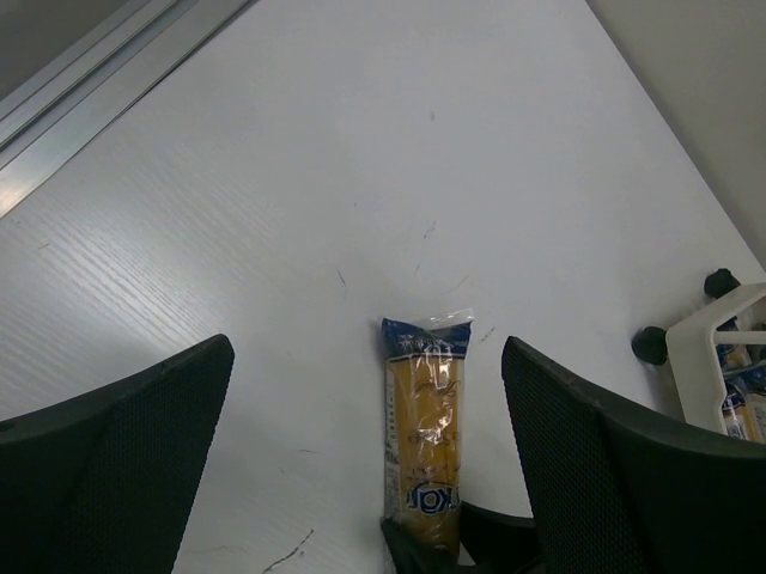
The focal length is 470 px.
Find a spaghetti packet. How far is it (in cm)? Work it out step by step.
Position in the image: (424, 355)
Endpoints: (386, 429), (459, 433)
Span in the image = √((459 − 386)² + (433 − 429)²) = 73 px
Physical span ≈ 5.5 cm
Distance = focal length × physical span / span in the image = 470 × 5.5 / 73 = 35.4 cm
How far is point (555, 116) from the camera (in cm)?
48.7
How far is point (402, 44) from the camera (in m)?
0.402
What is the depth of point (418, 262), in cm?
38.9
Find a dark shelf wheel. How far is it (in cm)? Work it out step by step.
Position in the image: (650, 347)
Endpoints: (649, 327), (649, 362)
Span in the image = 362 − 327 = 35 px
Physical span ≈ 3.9 cm
Distance = focal length × physical span / span in the image = 470 × 3.9 / 35 = 52.4 cm
